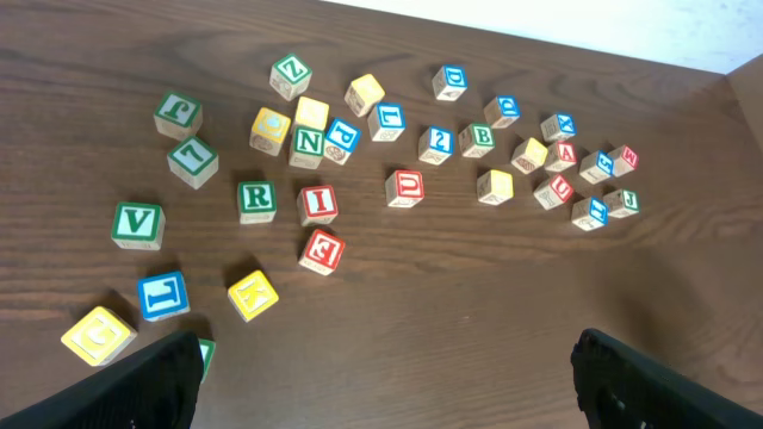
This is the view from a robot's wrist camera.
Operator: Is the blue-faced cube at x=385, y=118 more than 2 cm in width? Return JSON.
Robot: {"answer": true}
